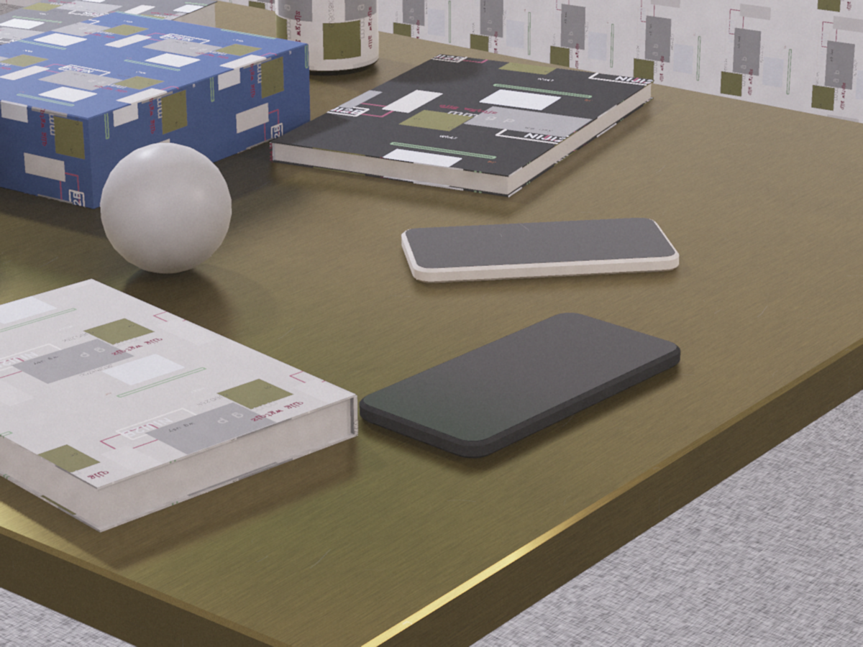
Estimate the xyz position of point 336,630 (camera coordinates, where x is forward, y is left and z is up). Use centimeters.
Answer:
(82.8, 3.6, -11.6)

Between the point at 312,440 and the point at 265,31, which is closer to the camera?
the point at 312,440

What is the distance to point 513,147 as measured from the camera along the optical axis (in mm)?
1362

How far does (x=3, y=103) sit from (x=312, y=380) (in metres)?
0.40

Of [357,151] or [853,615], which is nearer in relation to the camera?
[357,151]

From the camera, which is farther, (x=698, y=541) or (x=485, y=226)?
(x=698, y=541)

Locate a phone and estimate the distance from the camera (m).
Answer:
(518, 384), 1.027 m

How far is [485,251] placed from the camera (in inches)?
47.20

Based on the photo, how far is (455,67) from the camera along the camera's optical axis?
60.59 inches

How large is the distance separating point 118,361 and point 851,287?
398 millimetres

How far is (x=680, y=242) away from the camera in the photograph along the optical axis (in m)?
1.24

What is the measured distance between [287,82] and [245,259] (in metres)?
0.24

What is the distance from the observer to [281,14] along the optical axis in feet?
5.15

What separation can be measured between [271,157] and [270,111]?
0.05m

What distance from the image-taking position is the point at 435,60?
1.56m

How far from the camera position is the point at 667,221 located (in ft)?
4.17

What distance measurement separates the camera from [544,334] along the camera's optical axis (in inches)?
42.70

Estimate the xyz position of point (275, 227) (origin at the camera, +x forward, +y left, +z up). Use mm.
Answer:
(1263, 89, 55)
